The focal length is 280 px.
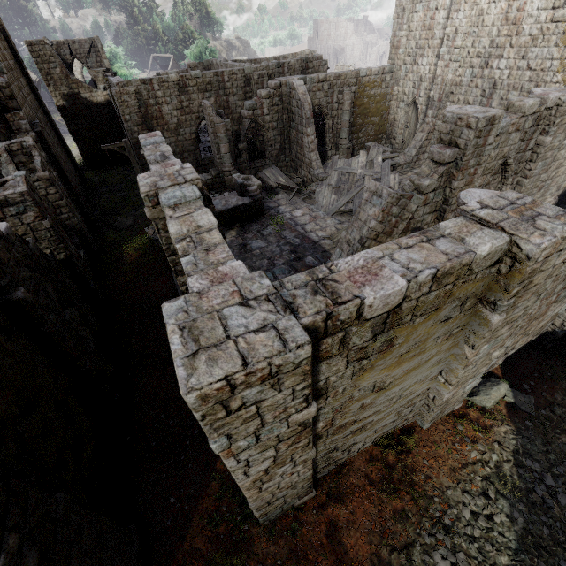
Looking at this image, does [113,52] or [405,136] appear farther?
[113,52]

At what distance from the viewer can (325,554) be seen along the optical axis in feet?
19.6

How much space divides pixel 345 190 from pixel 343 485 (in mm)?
15527

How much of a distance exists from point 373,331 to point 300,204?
51.2 ft

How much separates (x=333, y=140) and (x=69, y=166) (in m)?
21.3

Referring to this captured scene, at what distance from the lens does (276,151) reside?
2164 cm

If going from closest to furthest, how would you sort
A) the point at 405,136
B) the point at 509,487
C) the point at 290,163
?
the point at 509,487 < the point at 290,163 < the point at 405,136

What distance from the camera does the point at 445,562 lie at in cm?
569

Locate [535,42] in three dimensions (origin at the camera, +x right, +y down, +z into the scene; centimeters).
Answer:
(1305, -1241, 1462)

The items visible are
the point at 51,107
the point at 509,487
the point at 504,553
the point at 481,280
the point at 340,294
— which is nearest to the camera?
the point at 340,294

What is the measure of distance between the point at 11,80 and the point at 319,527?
2476cm

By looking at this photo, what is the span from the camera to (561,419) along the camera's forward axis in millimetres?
7523

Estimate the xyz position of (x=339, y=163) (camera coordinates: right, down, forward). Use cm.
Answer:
(389, -830, 1959)

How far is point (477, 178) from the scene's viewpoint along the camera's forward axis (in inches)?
416

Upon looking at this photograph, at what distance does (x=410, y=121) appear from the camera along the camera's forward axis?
75.7 ft

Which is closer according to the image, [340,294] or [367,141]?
[340,294]

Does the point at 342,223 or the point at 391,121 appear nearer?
the point at 342,223

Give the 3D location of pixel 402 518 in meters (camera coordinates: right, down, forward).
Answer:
(2.66, 5.24, 6.29)

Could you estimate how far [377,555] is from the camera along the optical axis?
5891 millimetres

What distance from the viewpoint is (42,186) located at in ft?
41.7

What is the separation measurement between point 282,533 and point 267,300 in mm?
6212

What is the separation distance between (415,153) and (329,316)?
74.6ft

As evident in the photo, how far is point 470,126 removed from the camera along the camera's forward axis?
909 centimetres
